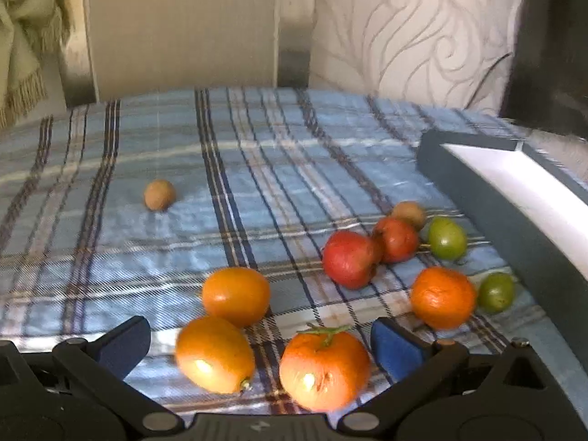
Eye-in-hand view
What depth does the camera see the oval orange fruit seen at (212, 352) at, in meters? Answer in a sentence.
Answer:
The depth of the oval orange fruit seen at (212, 352) is 0.135 m.
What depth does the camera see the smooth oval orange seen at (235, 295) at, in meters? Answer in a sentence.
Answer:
The depth of the smooth oval orange seen at (235, 295) is 0.164 m.
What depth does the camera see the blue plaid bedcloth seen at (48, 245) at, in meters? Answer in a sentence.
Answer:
The depth of the blue plaid bedcloth seen at (48, 245) is 0.216 m.
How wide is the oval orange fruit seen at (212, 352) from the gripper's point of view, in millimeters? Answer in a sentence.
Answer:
Width-wise, the oval orange fruit seen at (212, 352) comes in at 36 mm.
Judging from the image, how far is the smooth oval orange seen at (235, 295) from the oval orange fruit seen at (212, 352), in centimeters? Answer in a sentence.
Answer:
Measured point to point, the smooth oval orange seen at (235, 295) and the oval orange fruit seen at (212, 352) are 3.6 cm apart.
